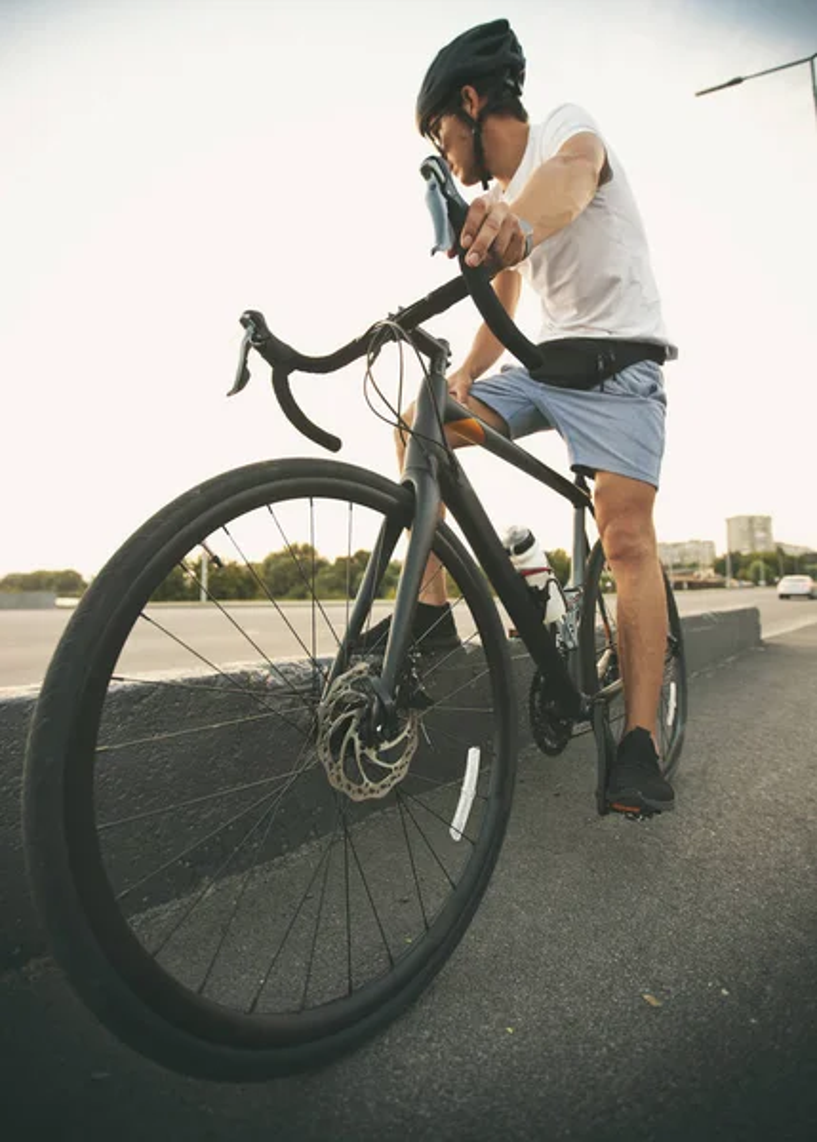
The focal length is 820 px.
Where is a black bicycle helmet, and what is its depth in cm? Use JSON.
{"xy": [471, 69], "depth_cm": 143.7}
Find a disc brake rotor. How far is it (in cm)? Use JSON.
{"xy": [360, 741], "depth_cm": 113.9}
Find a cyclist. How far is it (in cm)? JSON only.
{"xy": [583, 311], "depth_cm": 165.7}
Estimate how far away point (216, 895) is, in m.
1.360
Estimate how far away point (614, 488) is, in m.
1.597
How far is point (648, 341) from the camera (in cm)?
163.6
